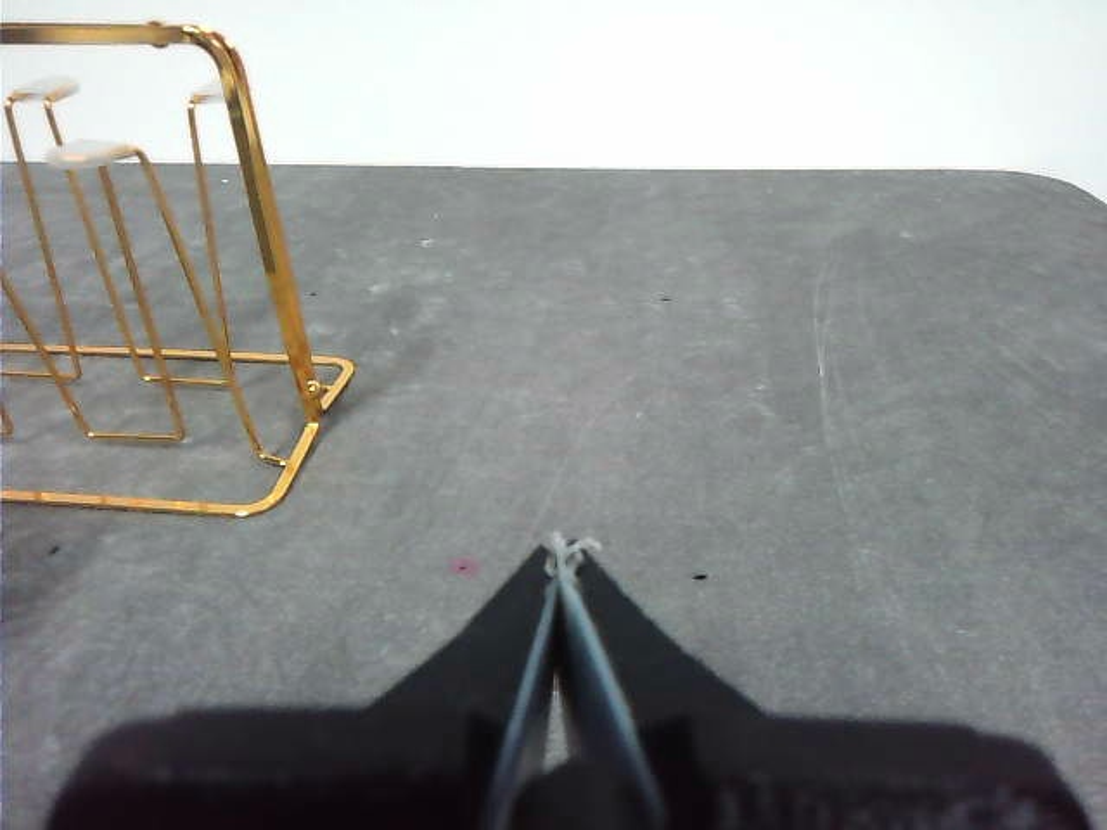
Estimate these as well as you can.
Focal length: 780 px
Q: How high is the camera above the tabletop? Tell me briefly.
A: The camera is 0.214 metres above the tabletop.
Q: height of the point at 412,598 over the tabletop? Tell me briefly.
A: The point at 412,598 is 0.000 metres above the tabletop.
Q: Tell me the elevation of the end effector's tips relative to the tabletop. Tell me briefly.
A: The fingertips are 0.121 metres off the tabletop.
